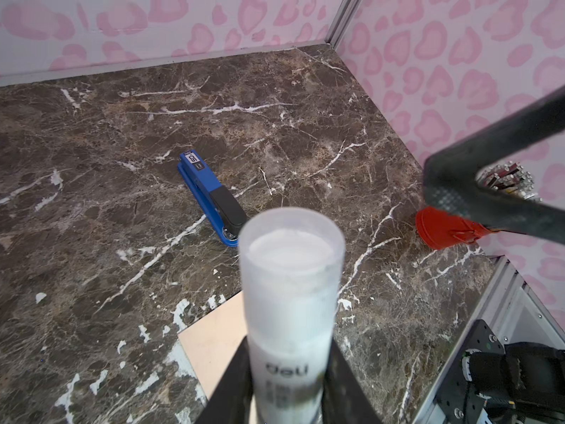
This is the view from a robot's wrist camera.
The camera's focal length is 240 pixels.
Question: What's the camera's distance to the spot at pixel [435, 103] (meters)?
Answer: Approx. 0.585 metres.

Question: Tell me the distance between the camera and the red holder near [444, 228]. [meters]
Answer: Approx. 0.463 metres.

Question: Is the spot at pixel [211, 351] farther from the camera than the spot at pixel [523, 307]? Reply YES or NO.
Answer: NO.

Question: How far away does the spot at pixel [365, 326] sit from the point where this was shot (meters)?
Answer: Approx. 0.389 metres.

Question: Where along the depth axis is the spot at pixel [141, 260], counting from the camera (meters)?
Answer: Approx. 0.316 metres.

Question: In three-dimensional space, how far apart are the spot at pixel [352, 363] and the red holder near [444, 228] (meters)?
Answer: Approx. 0.300 metres.

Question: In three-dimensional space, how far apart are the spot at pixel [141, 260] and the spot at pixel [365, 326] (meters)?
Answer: Approx. 0.351 metres.

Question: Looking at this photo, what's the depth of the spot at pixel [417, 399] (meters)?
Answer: Approx. 0.374 metres.

